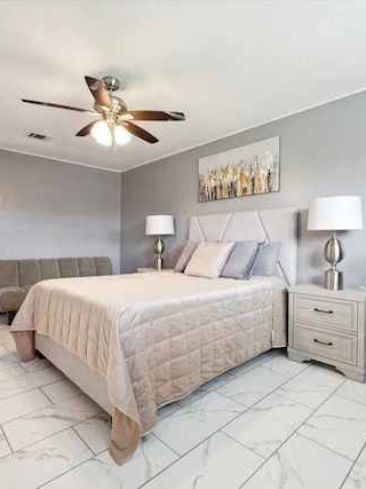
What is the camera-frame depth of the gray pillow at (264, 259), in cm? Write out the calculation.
Opposite edges: (266, 242), (266, 276)
Actual size parallel to the image plane ≈ 34.6 cm
Apparent size = 276 - 242 = 34 px
Focal length ≈ 290 px
Depth = focal length × actual size / apparent size = 290 × 34.6 / 34 = 295.1 cm
